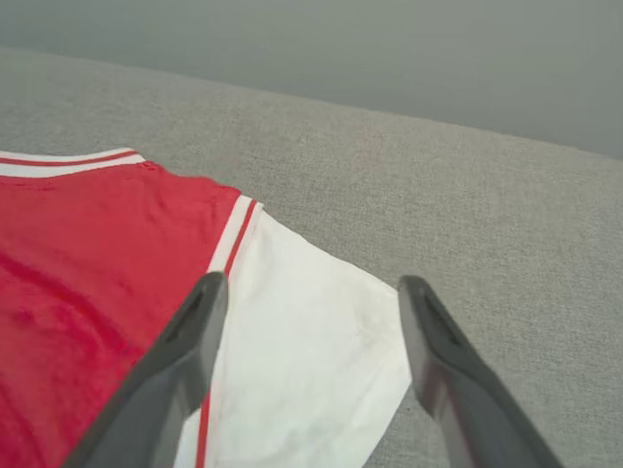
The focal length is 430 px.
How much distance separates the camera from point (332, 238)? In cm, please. Depth: 25.7 cm.
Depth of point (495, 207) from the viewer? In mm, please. That's 295 mm.
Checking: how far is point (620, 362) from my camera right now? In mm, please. 240 mm or so.
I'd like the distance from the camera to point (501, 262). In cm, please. It's about 26.6 cm away.
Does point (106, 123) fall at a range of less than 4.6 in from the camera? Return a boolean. false
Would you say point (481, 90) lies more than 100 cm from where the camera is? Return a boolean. false
